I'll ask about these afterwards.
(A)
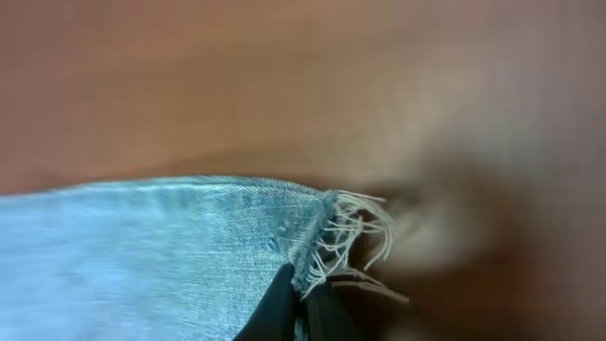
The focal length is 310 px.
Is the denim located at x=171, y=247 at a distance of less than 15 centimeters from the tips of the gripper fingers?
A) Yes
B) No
A) Yes
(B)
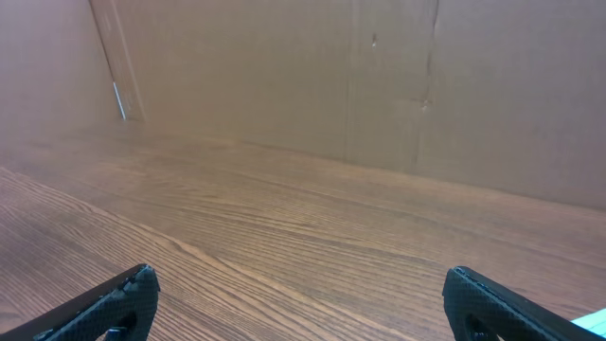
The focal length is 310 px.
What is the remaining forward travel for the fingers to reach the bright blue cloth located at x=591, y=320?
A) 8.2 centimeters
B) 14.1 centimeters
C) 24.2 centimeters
B) 14.1 centimeters
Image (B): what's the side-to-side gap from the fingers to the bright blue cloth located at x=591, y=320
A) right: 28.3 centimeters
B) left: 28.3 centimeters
A) right: 28.3 centimeters
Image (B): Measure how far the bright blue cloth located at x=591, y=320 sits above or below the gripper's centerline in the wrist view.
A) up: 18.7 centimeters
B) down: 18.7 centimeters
B) down: 18.7 centimeters
